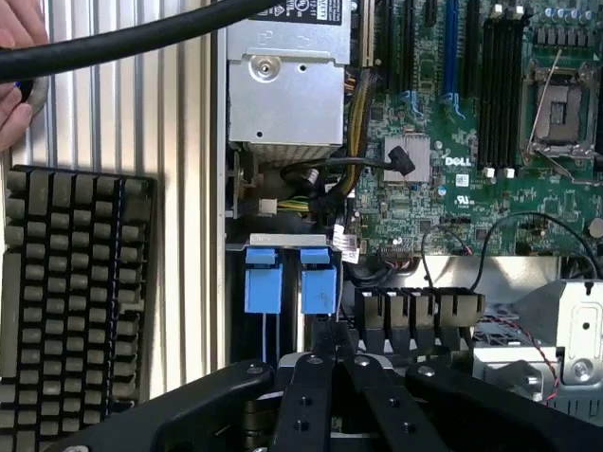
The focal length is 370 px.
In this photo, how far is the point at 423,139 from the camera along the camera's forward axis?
350 mm

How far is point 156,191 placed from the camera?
360 millimetres

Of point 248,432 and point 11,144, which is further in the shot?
point 11,144

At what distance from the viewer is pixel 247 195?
31.5 cm

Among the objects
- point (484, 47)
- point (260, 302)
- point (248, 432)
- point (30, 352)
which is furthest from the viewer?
point (484, 47)

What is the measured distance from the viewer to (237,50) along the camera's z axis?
7.78 inches

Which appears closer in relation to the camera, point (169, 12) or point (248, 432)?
point (248, 432)

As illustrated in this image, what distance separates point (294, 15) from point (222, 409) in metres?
0.192

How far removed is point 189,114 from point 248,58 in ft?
0.595

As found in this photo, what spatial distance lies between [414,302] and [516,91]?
0.236 meters

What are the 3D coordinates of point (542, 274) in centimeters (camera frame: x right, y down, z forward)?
(26.0, 5.2, 39.8)

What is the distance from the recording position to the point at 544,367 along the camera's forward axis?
0.299m

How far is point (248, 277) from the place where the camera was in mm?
217

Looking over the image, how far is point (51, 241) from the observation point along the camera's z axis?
0.328 m

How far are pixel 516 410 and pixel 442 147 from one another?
0.317 metres

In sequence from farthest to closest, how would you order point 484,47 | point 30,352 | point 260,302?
point 484,47, point 30,352, point 260,302

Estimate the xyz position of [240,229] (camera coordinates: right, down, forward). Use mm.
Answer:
(-40, 3, 242)

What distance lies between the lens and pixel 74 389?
1.113ft

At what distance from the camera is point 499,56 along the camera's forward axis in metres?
0.359

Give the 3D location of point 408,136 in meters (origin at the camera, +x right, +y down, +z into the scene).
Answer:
(0.100, -0.084, 0.351)

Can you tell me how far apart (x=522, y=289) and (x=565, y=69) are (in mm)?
226

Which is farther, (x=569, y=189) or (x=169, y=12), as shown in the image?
(x=569, y=189)

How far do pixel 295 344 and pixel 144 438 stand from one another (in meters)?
0.167
